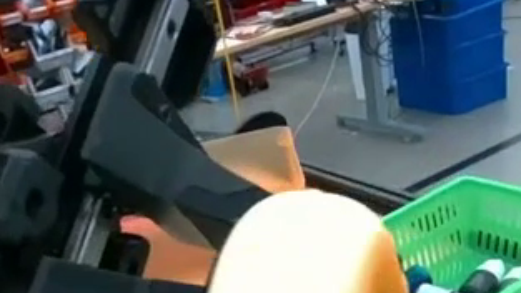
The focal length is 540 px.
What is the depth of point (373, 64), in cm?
297.1
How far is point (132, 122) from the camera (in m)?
0.136
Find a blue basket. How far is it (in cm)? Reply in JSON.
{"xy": [456, 17], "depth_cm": 273.7}
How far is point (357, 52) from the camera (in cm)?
305.2
